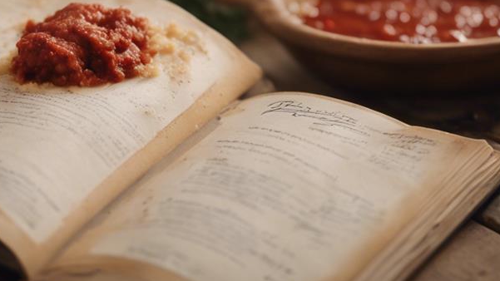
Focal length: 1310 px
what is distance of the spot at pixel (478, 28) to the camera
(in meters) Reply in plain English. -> The image puts the spot at pixel (478, 28) at a depth of 0.651 meters.
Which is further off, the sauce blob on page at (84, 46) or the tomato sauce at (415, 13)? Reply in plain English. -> Of the sauce blob on page at (84, 46) and the tomato sauce at (415, 13), the more remote from the camera is the tomato sauce.
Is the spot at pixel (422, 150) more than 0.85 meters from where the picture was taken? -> nope
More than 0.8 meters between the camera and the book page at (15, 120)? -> nope
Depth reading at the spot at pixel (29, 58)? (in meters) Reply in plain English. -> From where the picture was taken, the spot at pixel (29, 58) is about 0.570 meters away.
